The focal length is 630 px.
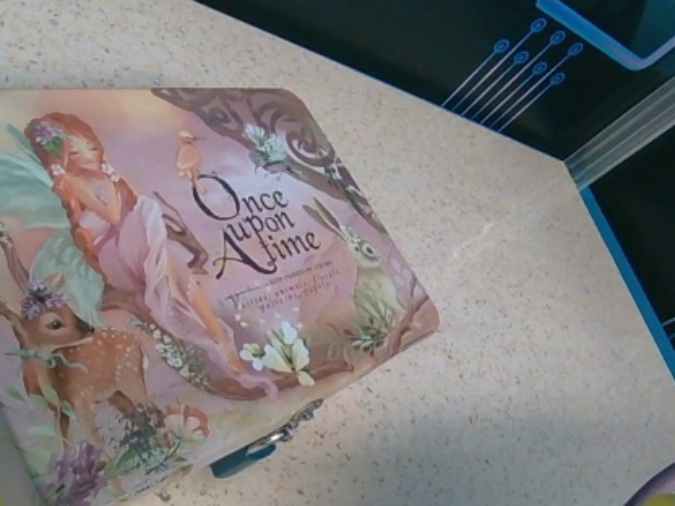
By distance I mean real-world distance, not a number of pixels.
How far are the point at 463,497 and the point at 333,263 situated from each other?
0.665 feet

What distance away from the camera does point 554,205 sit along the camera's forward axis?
0.801 m

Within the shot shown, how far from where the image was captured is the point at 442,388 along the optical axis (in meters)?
0.473

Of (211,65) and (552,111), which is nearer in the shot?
(211,65)

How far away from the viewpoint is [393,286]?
35.9cm

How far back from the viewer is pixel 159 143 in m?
0.306

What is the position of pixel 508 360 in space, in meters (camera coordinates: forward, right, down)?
(0.550, 0.148, 0.094)

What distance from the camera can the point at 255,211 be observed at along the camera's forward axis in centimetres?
32.3

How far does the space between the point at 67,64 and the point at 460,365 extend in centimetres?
36.2

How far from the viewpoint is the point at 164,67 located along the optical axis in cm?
48.2

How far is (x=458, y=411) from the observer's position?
1.544ft

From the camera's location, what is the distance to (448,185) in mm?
660

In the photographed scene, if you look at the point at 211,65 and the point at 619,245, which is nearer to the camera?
the point at 211,65

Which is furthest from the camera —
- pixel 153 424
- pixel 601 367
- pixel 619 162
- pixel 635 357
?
pixel 619 162

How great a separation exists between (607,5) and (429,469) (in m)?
0.566

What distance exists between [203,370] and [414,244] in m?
0.335

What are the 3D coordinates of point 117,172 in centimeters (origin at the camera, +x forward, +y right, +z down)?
(28.0, -9.8, -3.6)

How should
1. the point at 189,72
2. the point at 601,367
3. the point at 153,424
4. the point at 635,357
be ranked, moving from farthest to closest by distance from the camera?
1. the point at 635,357
2. the point at 601,367
3. the point at 189,72
4. the point at 153,424

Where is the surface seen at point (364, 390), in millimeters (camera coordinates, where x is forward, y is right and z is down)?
(423, 18, 93)

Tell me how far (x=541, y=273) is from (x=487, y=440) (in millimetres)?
258

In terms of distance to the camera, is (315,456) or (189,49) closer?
(315,456)

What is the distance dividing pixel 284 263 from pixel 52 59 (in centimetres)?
23.2

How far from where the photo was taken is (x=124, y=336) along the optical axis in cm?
23.6
